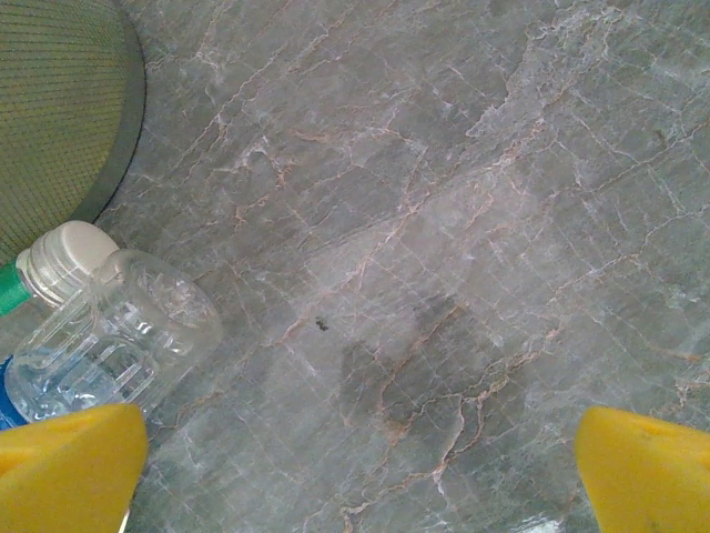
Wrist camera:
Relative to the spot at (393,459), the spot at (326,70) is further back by three centimetres.
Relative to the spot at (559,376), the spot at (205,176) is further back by five centimetres.
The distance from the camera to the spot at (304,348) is twenty-two centimetres.
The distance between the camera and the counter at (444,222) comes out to twenty-two centimetres.
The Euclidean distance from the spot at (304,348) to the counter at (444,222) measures nine centimetres.
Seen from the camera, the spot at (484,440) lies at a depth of twenty centimetres.
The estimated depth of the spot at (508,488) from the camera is twenty centimetres.
